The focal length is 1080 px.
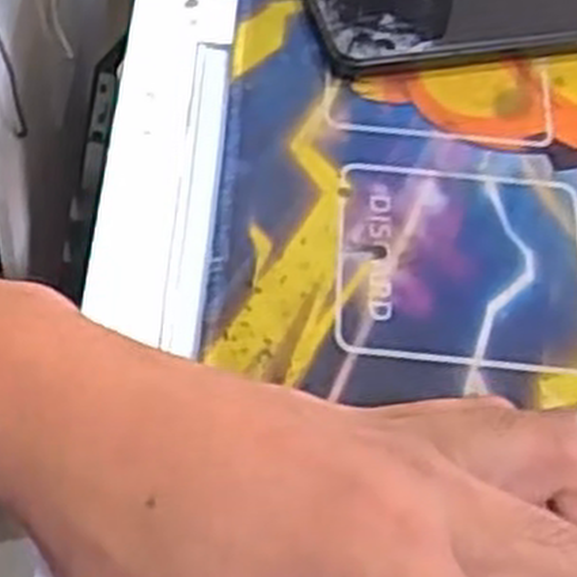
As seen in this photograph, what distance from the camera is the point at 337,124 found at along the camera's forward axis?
378 millimetres

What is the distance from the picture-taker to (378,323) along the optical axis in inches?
13.11

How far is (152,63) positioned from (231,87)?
30mm

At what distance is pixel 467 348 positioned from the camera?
330 millimetres

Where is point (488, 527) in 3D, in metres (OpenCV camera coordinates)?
(0.042, 0.051, 0.236)

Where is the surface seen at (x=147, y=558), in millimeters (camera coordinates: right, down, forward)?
(-30, 58, 227)

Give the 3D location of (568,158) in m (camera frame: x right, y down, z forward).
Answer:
(0.091, -0.043, 0.379)

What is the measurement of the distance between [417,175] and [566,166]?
5.0 centimetres

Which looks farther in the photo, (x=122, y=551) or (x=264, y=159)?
(x=264, y=159)

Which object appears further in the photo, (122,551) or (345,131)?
(345,131)

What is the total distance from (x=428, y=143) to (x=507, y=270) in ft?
0.183

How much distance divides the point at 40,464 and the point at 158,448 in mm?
28

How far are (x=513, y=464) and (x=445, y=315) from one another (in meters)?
0.092

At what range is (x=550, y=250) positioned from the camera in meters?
0.356

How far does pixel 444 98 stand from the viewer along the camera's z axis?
0.391 m

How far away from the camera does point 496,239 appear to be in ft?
1.174

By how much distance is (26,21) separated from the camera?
4.008 ft

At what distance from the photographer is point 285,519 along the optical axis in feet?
0.724

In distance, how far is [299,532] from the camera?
8.62 inches

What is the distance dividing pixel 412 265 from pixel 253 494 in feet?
0.457
